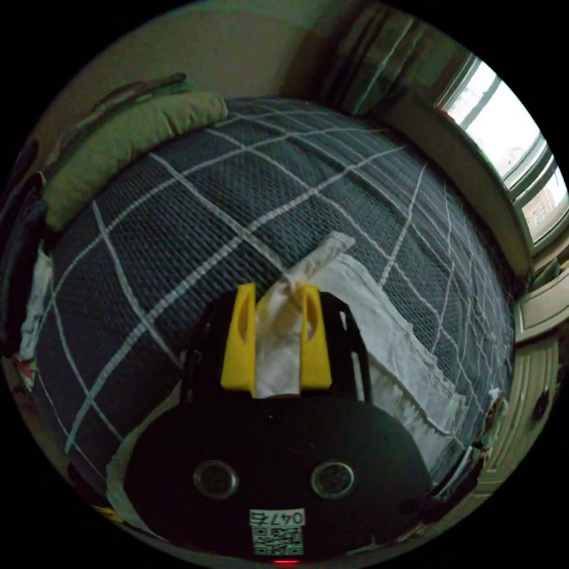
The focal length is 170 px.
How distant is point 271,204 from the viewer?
0.842ft

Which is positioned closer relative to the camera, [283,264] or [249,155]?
[283,264]

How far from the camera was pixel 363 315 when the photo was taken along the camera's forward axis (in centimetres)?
22.4

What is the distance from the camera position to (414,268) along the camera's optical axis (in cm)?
29.8

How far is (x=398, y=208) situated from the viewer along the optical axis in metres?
0.356

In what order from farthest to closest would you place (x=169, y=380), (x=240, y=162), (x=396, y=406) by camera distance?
1. (x=240, y=162)
2. (x=396, y=406)
3. (x=169, y=380)

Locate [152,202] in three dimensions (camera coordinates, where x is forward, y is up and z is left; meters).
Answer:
(0.210, 0.152, 0.233)

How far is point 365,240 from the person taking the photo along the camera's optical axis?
28.0 cm

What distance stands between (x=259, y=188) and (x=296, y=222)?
0.096m

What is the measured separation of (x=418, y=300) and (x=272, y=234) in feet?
0.999

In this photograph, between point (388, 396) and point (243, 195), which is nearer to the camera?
point (388, 396)

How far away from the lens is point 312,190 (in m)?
0.292

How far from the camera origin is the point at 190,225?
21.4 centimetres

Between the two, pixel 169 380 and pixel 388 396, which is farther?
pixel 388 396

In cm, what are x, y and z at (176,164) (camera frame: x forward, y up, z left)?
(24.8, 26.5, 23.2)

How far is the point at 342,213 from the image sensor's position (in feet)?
0.948

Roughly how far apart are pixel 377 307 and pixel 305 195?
23.2 centimetres

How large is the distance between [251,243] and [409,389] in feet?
1.139

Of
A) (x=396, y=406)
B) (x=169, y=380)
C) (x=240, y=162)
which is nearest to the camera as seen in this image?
(x=169, y=380)

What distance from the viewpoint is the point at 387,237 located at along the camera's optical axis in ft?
0.990

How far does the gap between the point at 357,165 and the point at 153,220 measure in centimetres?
52.1

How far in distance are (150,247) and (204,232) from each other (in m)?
0.085

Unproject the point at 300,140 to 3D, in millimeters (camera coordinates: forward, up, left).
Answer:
(365, 425, -39)
